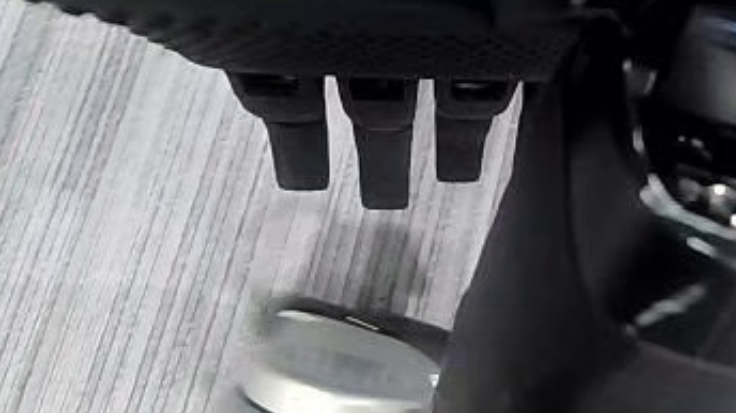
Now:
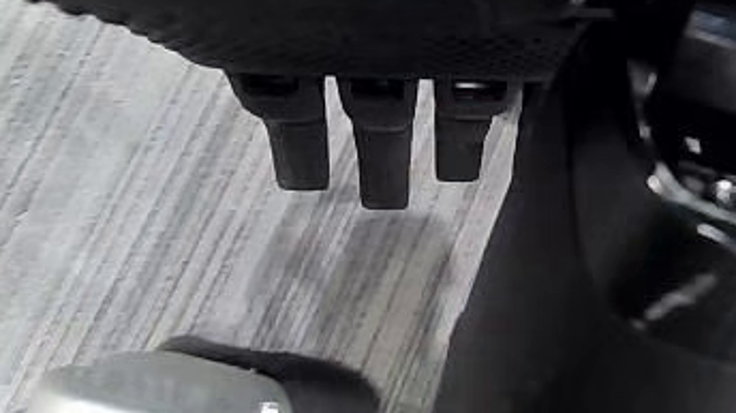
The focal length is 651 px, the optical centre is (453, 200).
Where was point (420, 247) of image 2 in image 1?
hidden
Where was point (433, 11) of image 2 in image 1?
on the gripper
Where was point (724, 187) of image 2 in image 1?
on the gripper
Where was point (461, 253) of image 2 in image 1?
hidden
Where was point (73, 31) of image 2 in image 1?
hidden
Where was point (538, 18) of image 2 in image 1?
on the gripper
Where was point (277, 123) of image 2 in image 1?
on the gripper
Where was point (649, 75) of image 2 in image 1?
on the gripper
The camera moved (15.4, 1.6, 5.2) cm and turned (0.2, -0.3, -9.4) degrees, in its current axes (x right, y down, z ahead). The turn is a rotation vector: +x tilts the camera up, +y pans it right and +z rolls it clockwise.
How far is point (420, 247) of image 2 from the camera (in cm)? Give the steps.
Same point in image 1: hidden, so can't triangulate
Depth by eye ≈ 62.5 cm
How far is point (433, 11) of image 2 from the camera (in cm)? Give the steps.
Same point in image 1: it moves with the camera, so can't triangulate
Depth by eye ≈ 6.7 cm
